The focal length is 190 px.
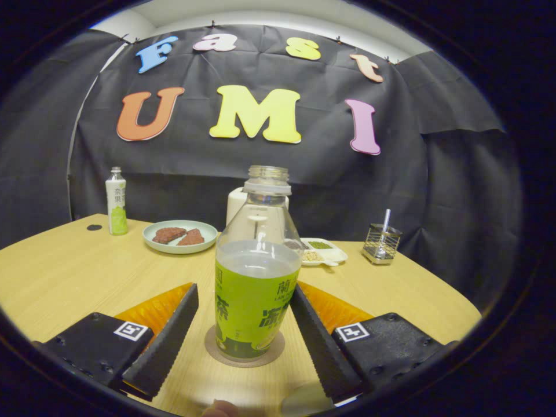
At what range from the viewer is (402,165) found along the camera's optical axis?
728 millimetres

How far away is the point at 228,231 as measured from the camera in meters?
0.12

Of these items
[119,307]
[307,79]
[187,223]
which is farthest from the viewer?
[307,79]

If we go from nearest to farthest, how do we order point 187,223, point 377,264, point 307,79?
1. point 377,264
2. point 187,223
3. point 307,79

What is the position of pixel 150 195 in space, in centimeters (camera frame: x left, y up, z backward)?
(47.3, 6.0, -58.4)

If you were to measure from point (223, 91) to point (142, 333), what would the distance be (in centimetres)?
82.8

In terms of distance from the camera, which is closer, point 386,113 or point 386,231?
point 386,231

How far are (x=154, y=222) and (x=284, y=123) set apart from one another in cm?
66.8

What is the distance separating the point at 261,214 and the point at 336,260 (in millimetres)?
365

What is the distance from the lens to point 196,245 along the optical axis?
0.39m

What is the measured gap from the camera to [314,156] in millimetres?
667

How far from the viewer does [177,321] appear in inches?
3.15

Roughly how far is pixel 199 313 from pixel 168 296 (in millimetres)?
149

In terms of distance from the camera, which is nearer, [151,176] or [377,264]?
[377,264]

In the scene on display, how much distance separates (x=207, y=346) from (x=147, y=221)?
633mm

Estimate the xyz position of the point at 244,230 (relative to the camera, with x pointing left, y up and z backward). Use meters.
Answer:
(0.022, -0.016, -0.121)

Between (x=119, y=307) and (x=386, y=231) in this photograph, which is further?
(x=386, y=231)

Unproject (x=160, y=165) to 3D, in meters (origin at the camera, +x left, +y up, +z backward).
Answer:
(0.428, 0.187, -0.575)

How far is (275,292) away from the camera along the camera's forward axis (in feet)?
0.37

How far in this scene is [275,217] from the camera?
0.13 m

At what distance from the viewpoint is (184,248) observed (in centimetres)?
37.1

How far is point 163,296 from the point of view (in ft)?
0.33

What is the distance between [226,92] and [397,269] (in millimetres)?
908
